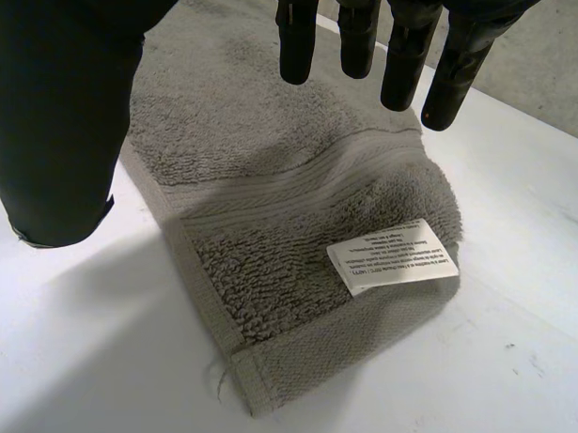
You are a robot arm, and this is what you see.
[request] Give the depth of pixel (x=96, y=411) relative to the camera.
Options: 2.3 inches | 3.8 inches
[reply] 3.8 inches
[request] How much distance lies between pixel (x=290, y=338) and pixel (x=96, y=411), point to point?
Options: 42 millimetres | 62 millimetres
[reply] 62 millimetres
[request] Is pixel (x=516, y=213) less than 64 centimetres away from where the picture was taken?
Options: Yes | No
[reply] Yes
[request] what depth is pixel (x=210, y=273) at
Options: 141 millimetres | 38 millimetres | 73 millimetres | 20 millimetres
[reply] 141 millimetres
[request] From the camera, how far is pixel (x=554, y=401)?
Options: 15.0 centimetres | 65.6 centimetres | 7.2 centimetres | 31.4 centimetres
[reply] 15.0 centimetres
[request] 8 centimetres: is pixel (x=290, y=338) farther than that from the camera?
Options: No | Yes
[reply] Yes
